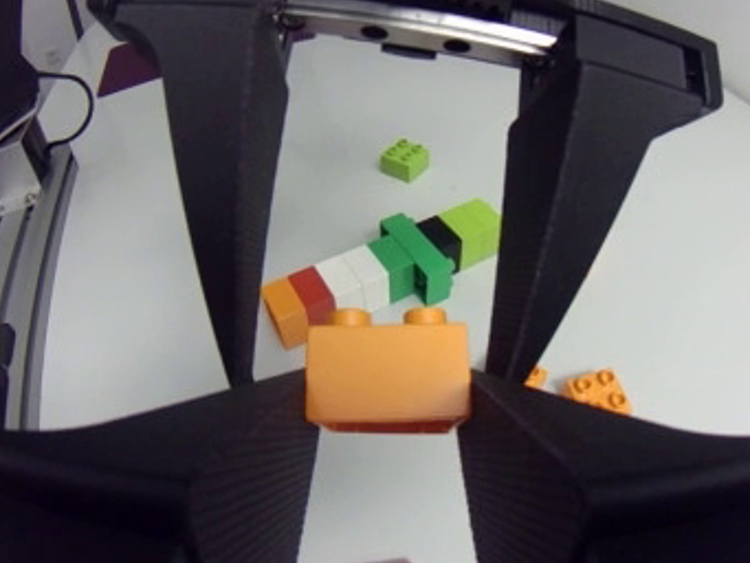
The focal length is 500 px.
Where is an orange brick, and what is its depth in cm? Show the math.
Pixel: (385, 370)
Edge pixels: (306, 370), (469, 370)
Size in the image = 469 - 306 = 163 px
Actual size ≈ 3.3 cm
Distance = focal length × actual size / size in the image = 500 × 3.3 / 163 = 10.1 cm
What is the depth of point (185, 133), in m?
0.086
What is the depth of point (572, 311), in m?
0.328
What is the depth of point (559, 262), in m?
0.095
